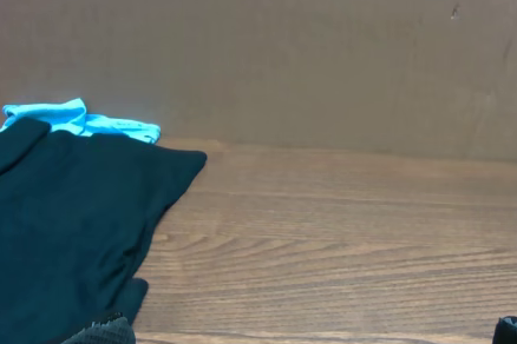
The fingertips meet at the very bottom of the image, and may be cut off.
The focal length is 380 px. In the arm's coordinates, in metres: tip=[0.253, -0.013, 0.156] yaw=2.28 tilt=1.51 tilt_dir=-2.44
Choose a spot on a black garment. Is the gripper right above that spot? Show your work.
Black garment: at (53, 199)
Going straight down, the gripper lands: below the picture
Error right in the picture ≈ -0.247 m
Error up in the picture ≈ 0.268 m
Picture right, in the arm's axes = (cos(yaw), sin(yaw)) = (cos(2.28), sin(2.28)) = (-0.651, 0.759)
Picture up, in the arm's axes = (-sin(yaw), cos(yaw)) = (-0.759, -0.651)
Move = error right × picture right + error up × picture up = -0.247 × (-0.651, 0.759) + 0.268 × (-0.759, -0.651) = (-0.043, -0.362) m
Goal = tip + move = (0.253, -0.013) + (-0.043, -0.362) = (0.210, -0.375) m
Distance to move = √((-0.043)² + (-0.362)²) = 0.365 m
Lined up (within 0.02 m)? 0.365 ≥ 0.02, so no
